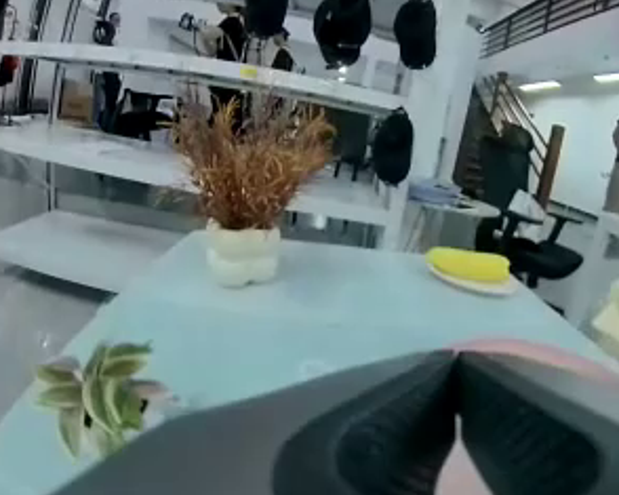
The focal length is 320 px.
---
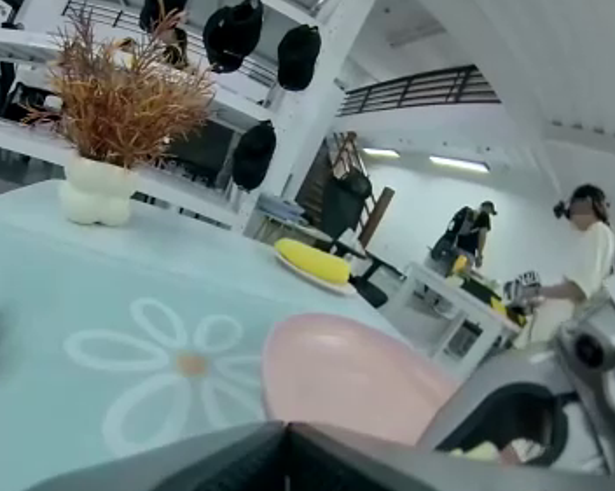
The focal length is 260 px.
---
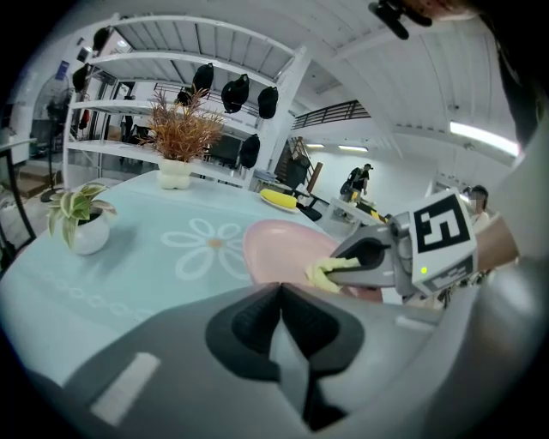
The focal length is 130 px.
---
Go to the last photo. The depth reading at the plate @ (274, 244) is 0.24 m.
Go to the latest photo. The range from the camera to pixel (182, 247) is 0.16 m.
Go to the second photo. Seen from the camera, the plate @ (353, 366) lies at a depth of 0.24 m.
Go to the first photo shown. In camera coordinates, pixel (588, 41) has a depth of 2.48 m.
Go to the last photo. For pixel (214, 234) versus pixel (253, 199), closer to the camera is pixel (214, 234).
